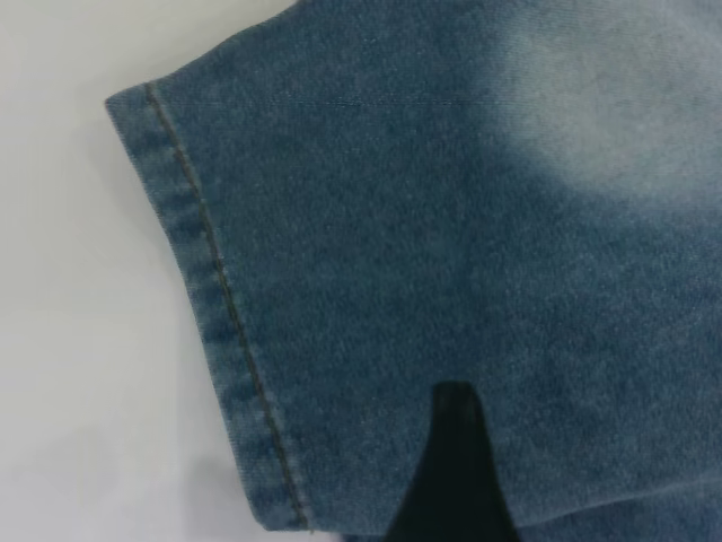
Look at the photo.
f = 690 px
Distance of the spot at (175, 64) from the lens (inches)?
10.5 inches
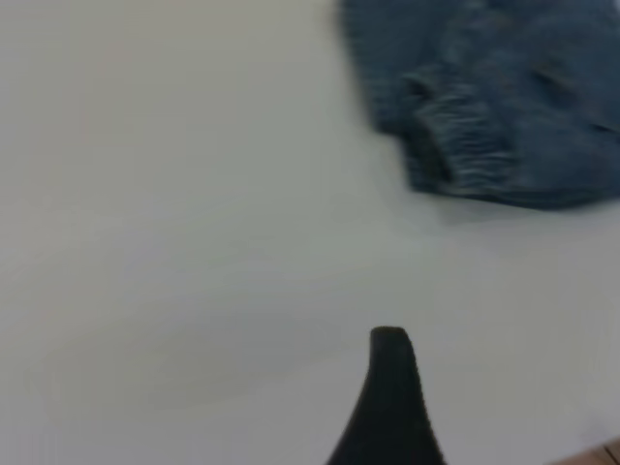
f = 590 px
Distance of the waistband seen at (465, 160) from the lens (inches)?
18.3 inches
